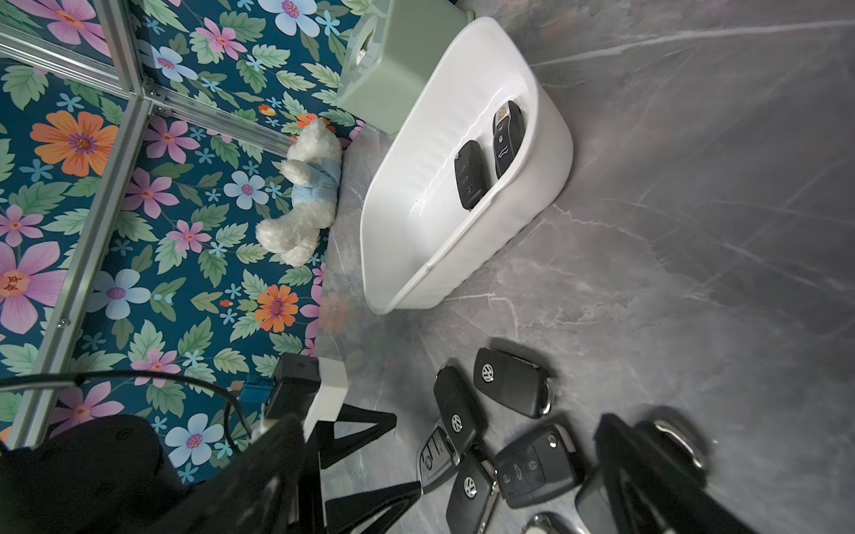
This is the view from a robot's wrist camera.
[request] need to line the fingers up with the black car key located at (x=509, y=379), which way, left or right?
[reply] right
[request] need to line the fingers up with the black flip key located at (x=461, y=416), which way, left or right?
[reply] right
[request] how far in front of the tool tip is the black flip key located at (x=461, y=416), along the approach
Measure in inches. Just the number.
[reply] 4.1
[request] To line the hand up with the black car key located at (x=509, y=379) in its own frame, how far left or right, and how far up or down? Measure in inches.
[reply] right 1.9 / down 3.1
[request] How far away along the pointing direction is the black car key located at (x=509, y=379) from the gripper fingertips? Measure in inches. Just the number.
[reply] 3.7
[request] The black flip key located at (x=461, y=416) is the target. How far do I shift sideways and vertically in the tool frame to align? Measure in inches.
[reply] right 0.6 / down 5.0
